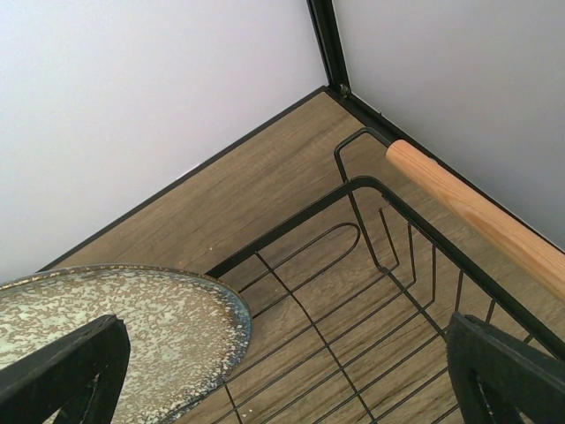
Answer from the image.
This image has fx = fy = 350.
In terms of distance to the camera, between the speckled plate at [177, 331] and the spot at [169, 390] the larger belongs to the spot at [169, 390].
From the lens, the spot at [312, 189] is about 501 mm away.
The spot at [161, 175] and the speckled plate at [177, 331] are 407 mm apart.
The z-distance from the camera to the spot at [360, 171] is 489 mm.
